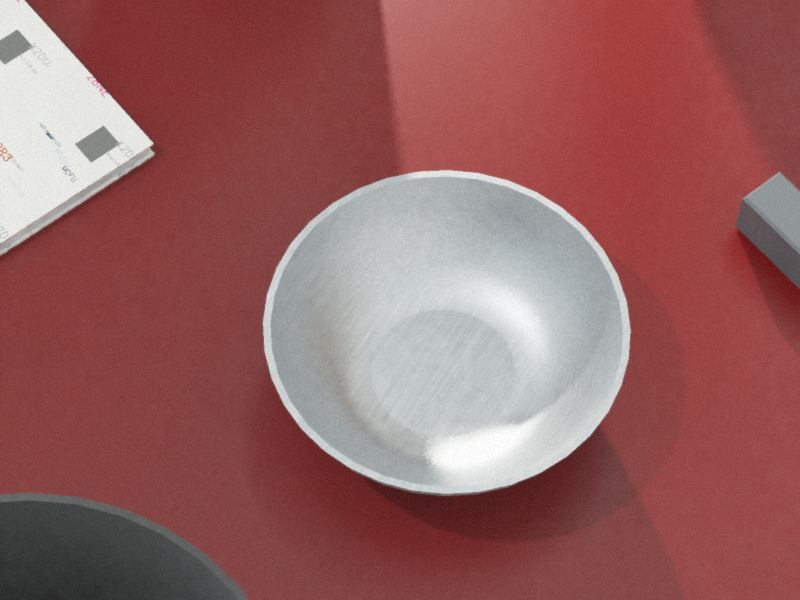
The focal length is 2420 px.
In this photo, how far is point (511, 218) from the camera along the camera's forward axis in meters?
1.03

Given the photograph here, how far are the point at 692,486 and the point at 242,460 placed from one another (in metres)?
0.19

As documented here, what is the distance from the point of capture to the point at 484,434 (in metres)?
1.01

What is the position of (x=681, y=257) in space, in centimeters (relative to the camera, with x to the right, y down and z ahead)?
(12.3, -1.9, 105.5)

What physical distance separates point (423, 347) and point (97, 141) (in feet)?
0.57

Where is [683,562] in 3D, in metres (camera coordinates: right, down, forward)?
(0.116, 0.107, 0.985)

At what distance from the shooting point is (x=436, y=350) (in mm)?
1026

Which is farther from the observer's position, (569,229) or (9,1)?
(9,1)

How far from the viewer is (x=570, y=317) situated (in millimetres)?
1019

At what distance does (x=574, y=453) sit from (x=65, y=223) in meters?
0.24

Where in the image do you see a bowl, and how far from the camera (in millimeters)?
(446, 332), 1030 millimeters

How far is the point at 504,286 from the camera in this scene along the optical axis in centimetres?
103.5

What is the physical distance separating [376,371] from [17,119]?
0.660 feet

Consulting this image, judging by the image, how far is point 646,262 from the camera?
1.05m

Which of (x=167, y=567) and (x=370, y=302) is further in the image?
(x=370, y=302)

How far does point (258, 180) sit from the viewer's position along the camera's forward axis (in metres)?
1.07

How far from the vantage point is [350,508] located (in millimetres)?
994

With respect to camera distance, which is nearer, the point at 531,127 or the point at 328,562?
the point at 328,562
